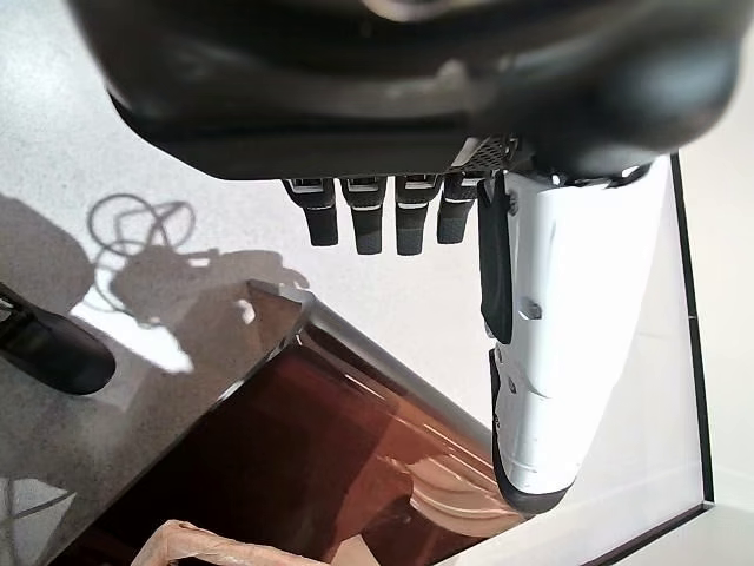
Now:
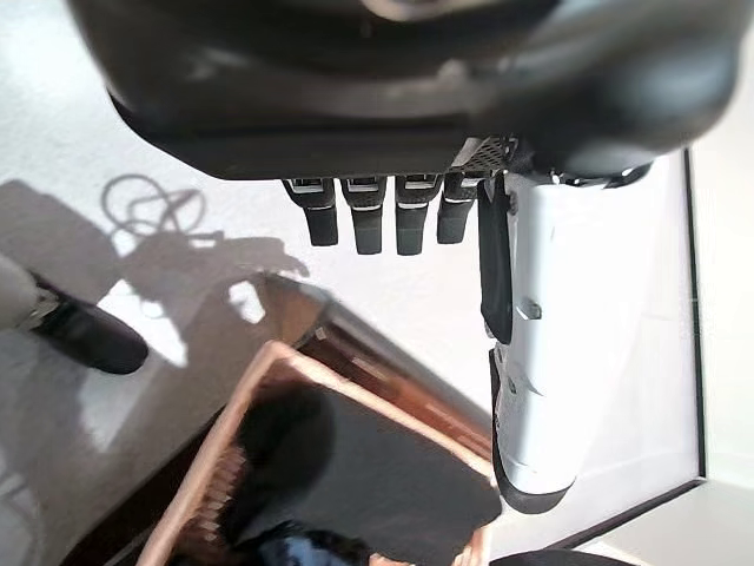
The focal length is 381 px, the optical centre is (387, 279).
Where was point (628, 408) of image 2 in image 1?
[630, 429]
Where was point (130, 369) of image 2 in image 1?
[97, 387]
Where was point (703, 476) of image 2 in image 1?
[711, 501]
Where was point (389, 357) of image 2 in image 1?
[381, 369]
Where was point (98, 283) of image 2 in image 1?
[66, 292]
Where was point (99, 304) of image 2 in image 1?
[68, 316]
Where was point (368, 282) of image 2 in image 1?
[359, 295]
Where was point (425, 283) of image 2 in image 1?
[419, 297]
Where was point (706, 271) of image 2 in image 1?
[701, 288]
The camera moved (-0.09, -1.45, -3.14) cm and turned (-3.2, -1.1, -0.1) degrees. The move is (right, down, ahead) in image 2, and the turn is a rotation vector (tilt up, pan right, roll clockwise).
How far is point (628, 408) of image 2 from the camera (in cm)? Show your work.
Match in image 1: (630, 429)
Lens distortion: small
With the camera's turn undone = (630, 429) rotated by (3.2, 1.1, 0.1) degrees = (635, 407)
Disparity in x = 635 - 628 = 7 px, too small to triangulate
Depth by eye ≈ 110.0 cm
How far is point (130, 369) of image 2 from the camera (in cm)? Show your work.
Match in image 1: (97, 387)
Lens distortion: small
With the camera's turn undone = (97, 387) rotated by (3.2, 1.1, 0.1) degrees = (112, 363)
Disparity in x = 112 - 130 = -18 px
Pixels from centre = 112 - 387 = -275 px
Depth = (focal length * move right - pixels from centre * move ahead) / disparity = (381 * (-0.09) - (-275) * (-3.14)) / (-18) = (-34.29 - 863.5) / (-18) = -897.79 / (-18) = 49.9 cm
